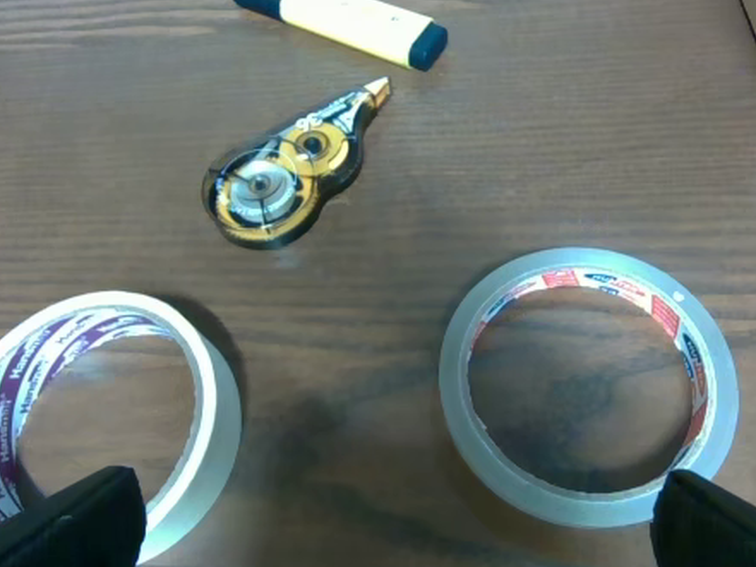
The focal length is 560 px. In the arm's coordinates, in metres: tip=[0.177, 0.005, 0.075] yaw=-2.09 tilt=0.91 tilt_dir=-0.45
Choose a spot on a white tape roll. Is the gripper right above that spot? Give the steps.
White tape roll: at (90, 319)
Going straight down, the gripper lands at: (414, 531)
Offset right in the image: about -0.115 m
Offset up in the image: about 0.069 m
Image right, in the arm's axes = (cos(yaw), sin(yaw)) = (cos(-2.09), sin(-2.09)) = (-0.496, -0.868)
Image up, in the arm's axes = (-sin(yaw), cos(yaw)) = (0.868, -0.496)
Move = offset right * image right + offset up * image up = -0.115 * (-0.496, -0.868) + 0.069 * (0.868, -0.496) = (0.117, 0.066) m
Goal = tip + move = (0.177, 0.005) + (0.117, 0.066) = (0.294, 0.071) m
Length of the move = sqrt(0.117^2 + 0.066^2) = 0.134 m
Lined up (within 0.02 m)? 0.134 >= 0.02, so no
